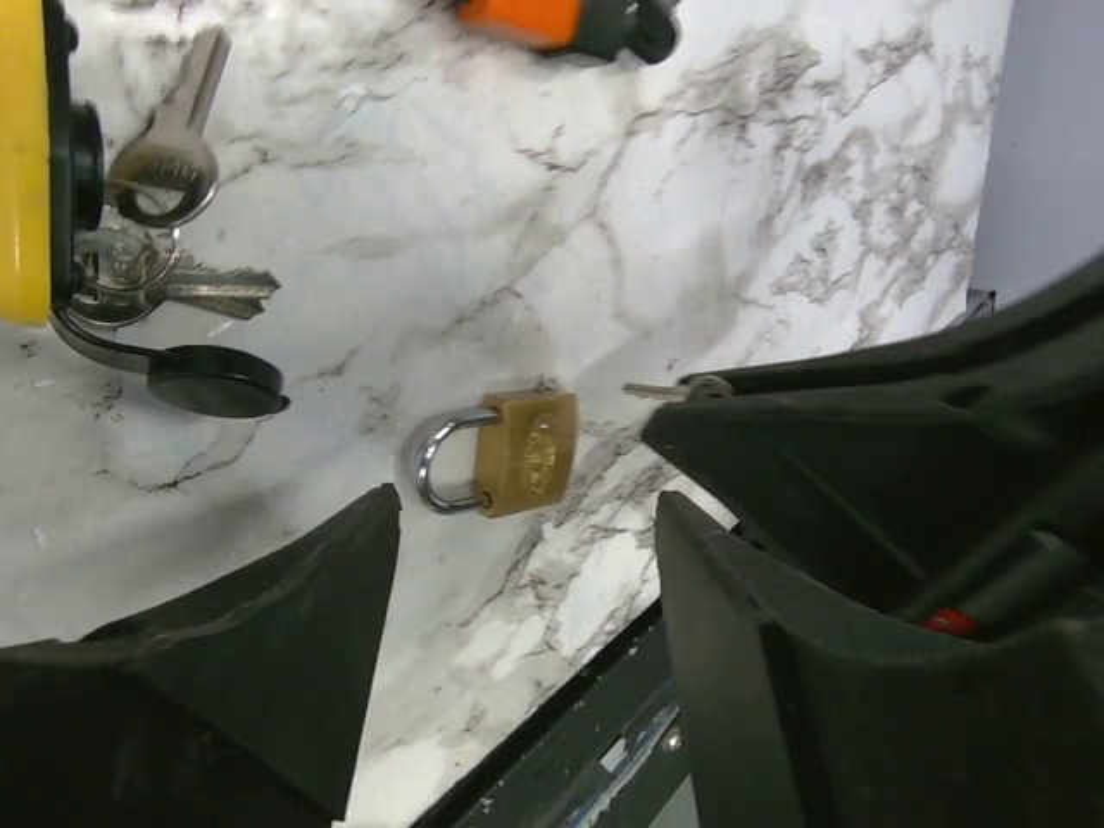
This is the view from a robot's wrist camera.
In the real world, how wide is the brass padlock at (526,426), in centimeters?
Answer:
3.6 cm
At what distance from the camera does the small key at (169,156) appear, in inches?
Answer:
4.9 in
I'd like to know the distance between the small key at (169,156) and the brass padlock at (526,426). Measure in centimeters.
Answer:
11.2 cm
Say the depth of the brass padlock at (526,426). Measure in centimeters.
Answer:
20.1 cm
